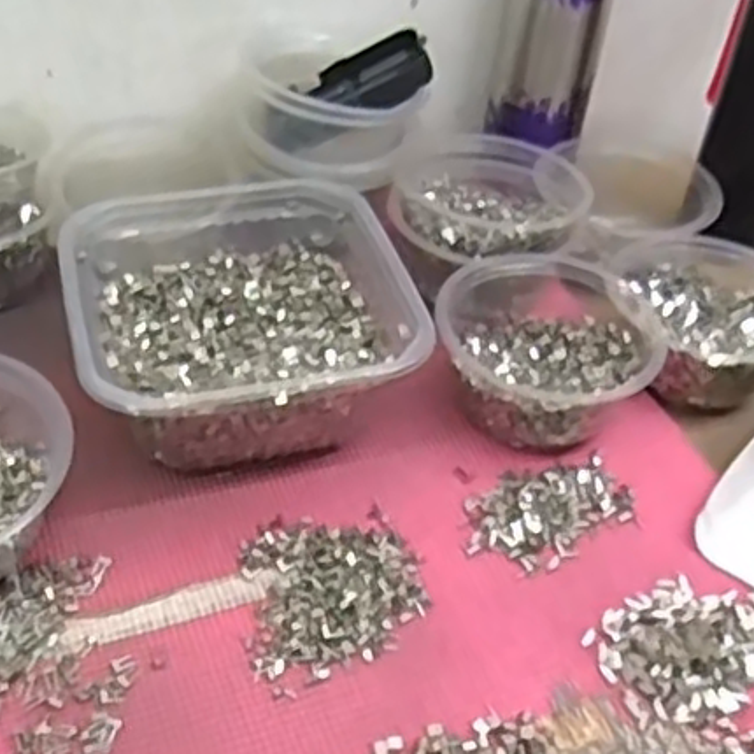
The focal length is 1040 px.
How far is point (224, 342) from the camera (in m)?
0.524
